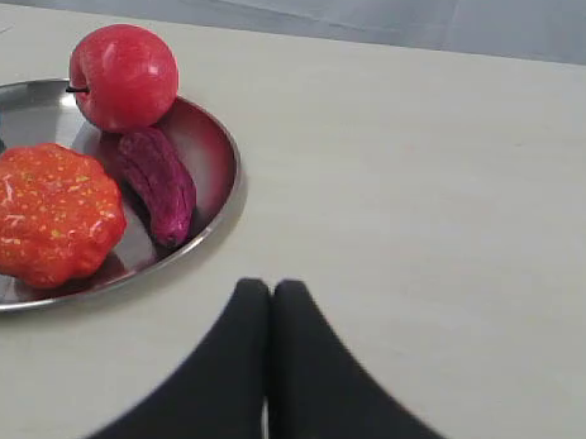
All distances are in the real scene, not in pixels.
The estimated distance from pixel [251, 34] to pixel [561, 267] is 40.5 cm.
Pixel [271, 20] sits 102.4 cm from the camera.
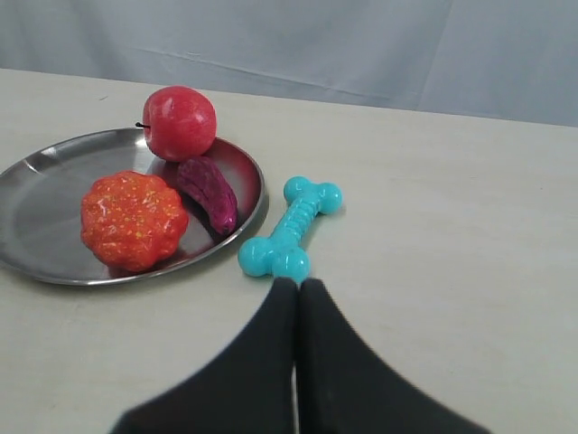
The estimated distance from the silver plate at [44, 194] to the red apple at [179, 121] is 14.8 cm.
The red apple at [179, 121] sits 46.1 cm from the camera.
